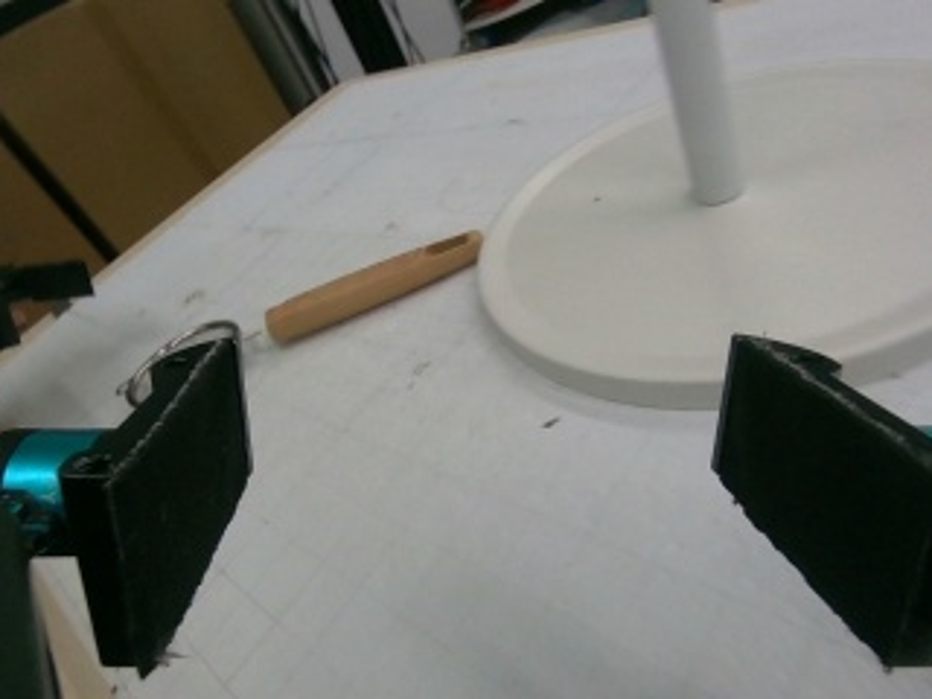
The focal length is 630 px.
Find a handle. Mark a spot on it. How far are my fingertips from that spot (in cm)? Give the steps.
Where the fingertips would meet: pixel (465, 397), depth: about 11.2 cm
Handle: pixel (377, 283), depth: about 31.5 cm
Forward = object depth - fingertip depth = 31.5 - 11.2 = 20.3 cm
Right of the fingertips: about -2.7 cm
Down from the fingertips: about -4.2 cm
Distance = sqrt(forward^2 + right^2 + down^2) = sqrt(20.3^2 + (-2.7)^2 + (-4.2)^2) = 20.9 cm
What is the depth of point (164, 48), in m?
1.807
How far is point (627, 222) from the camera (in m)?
0.264
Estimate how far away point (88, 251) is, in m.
1.816
